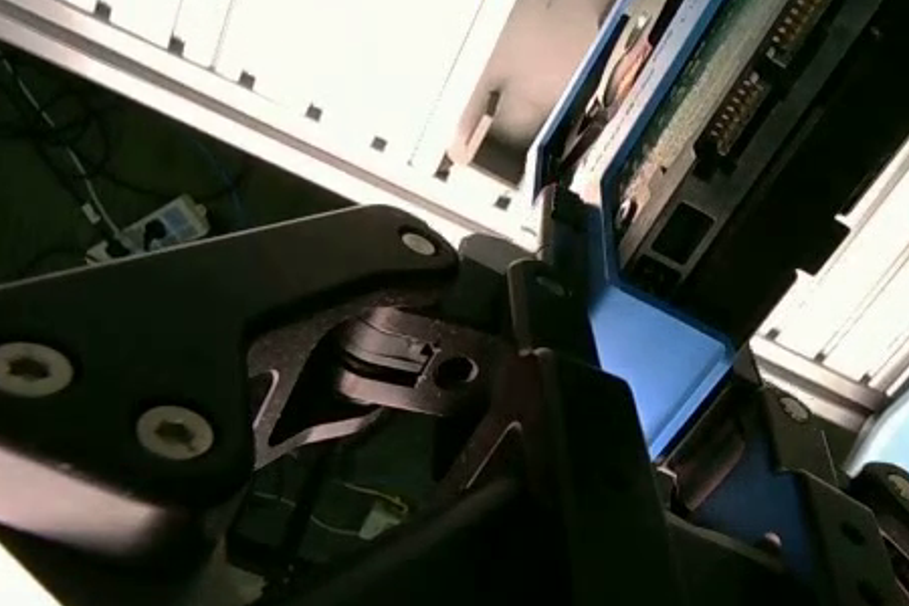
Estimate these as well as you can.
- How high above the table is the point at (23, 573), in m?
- About 0.41m
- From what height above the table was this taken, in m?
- About 0.46m
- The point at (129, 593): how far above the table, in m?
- About 0.41m
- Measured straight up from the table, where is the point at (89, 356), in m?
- About 0.40m
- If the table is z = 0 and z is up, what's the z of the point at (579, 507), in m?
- About 0.40m
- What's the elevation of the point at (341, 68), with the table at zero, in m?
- About 0.00m
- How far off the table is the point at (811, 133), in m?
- About 0.34m
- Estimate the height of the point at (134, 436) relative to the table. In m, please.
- About 0.40m
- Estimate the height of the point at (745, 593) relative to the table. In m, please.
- About 0.40m
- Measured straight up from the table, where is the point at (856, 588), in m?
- About 0.40m
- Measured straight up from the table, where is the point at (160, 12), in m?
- About 0.00m
